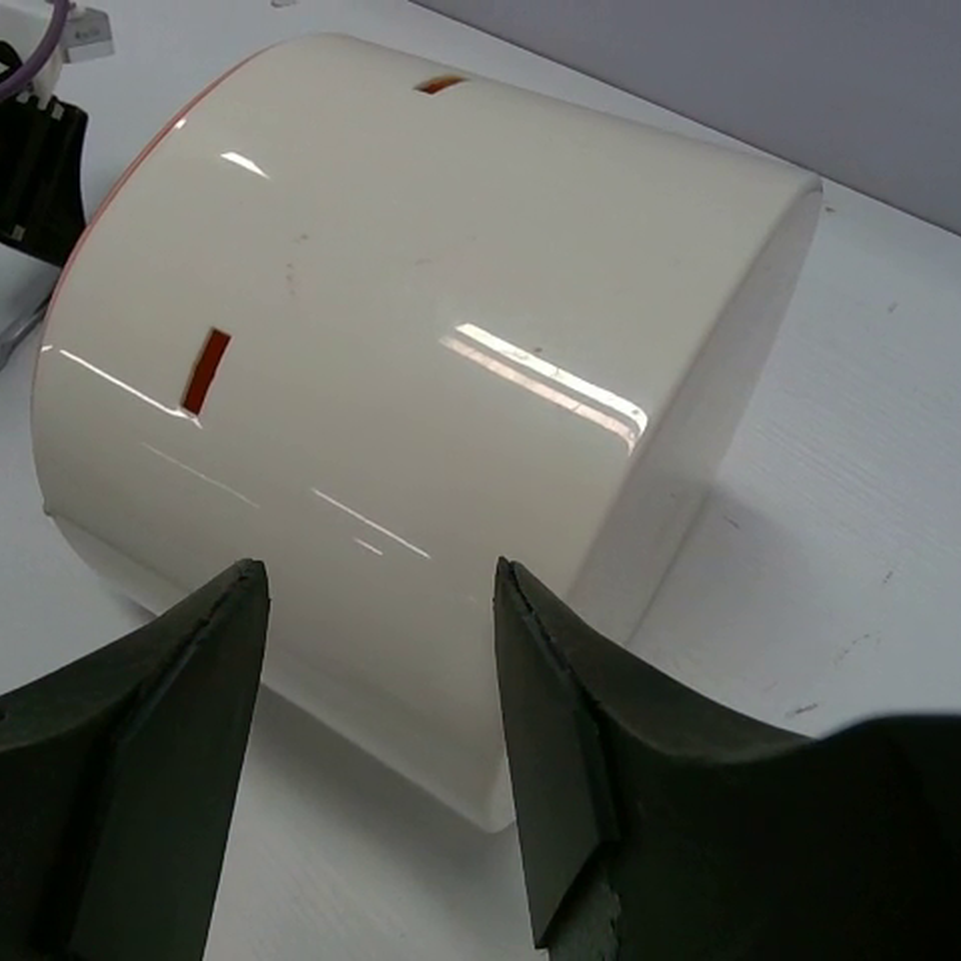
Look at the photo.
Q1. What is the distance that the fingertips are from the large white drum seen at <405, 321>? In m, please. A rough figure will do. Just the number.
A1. 0.07

